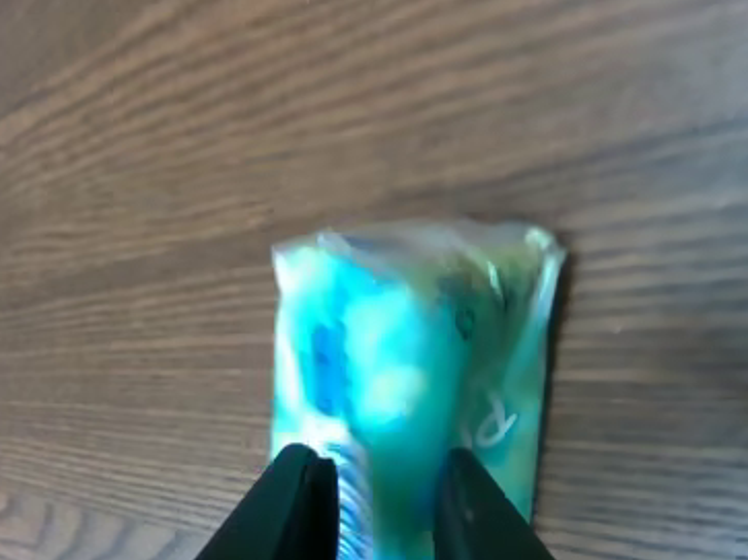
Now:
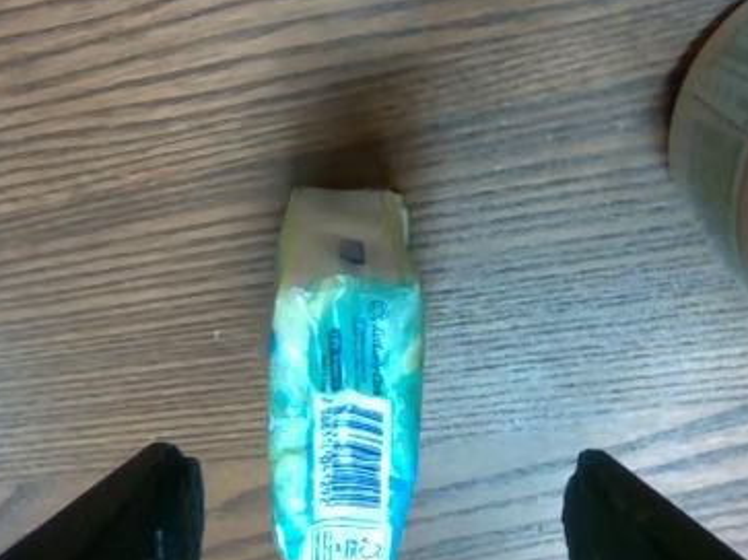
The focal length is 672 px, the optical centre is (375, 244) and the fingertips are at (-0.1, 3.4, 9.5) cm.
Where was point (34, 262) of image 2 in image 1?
[225, 287]
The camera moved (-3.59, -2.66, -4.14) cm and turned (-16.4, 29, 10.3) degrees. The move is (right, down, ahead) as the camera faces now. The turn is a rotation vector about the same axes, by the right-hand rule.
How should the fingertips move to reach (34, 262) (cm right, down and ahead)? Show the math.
Same point in image 1: (225, 287)
Lens distortion: small
With the camera's turn undone = (225, 287) rotated by (16.4, -29, -10.3) degrees = (-235, 145)
Shift in x = -235 - 34 = -269 px
Pixels from centre = -235 - 375 = -610 px
Depth = (focal length * move right - pixels from centre * move ahead) / shift = (672 * (-3.59) - (-610) * (-4.14)) / (-269) = (-2412.48 - 2525.4) / (-269) = -4937.88 / (-269) = 18.4 cm
Right of the camera = (x - centre x) * depth / focal length = (34 - 375) * 18.4 / 672 = -9.3 cm
Down from the camera = (y - centre y) * depth / focal length = (262 - 244) * 18.4 / 672 = 0.5 cm
From the fingertips = (right, down, depth) - fingertips = (-9.3, 0.5, 18.4) - (-0.1, 3.4, 9.5) = (-9.2, -2.9, 8.9) cm
If I closed now, would that point be between the fingertips? no
